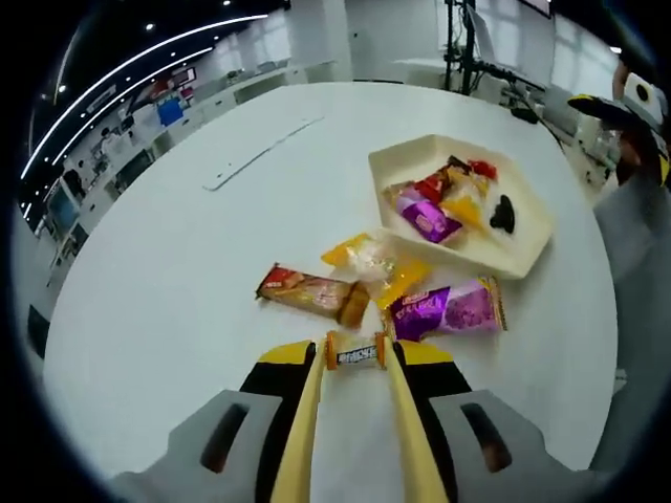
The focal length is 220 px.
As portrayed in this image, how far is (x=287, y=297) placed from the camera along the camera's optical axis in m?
0.160

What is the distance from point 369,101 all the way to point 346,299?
54.6 cm

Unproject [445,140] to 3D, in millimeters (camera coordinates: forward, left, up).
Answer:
(258, -127, 147)

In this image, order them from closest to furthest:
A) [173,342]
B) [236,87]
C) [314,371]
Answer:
1. [314,371]
2. [173,342]
3. [236,87]

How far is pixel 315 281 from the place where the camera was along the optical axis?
6.49 inches

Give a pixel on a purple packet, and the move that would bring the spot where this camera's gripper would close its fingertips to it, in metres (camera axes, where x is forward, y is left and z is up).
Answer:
[450, 310], offset (0.005, -0.066, 0.011)

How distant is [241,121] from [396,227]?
0.637 m

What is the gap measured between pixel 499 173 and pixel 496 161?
17 millimetres

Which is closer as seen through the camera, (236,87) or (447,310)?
(447,310)

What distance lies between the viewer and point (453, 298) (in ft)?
0.433

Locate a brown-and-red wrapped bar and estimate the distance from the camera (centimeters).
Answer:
(310, 293), 15.9 centimeters

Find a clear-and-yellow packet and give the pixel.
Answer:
(370, 262)

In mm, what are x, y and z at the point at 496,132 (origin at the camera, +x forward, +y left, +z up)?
(350, -308, 248)

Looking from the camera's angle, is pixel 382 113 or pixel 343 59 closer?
pixel 382 113

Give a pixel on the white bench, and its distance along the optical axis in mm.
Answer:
[177, 262], 209 mm

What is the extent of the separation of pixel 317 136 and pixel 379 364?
1.203 ft

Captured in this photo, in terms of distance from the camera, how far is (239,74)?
3227 millimetres

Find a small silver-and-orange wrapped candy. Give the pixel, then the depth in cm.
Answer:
(354, 353), 12.3 cm

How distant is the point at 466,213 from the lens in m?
0.179

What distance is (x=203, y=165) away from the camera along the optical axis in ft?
1.215

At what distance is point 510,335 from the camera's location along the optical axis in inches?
5.09

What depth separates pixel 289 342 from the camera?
0.148 metres
